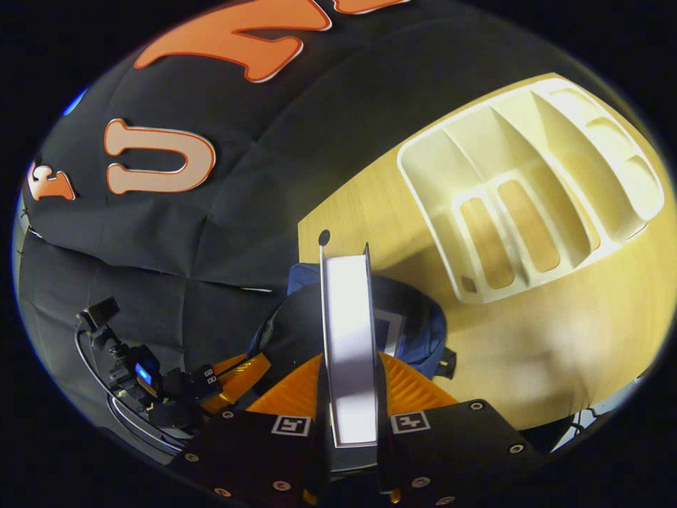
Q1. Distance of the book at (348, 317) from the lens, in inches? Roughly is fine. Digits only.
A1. 6

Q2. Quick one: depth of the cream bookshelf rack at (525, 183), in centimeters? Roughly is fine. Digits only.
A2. 26

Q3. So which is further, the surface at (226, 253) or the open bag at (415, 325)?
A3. surface at (226, 253)

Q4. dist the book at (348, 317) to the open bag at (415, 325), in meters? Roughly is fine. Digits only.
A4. 0.24

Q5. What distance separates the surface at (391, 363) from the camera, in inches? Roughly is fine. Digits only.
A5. 5

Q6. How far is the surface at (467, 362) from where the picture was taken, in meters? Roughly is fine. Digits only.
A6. 0.30

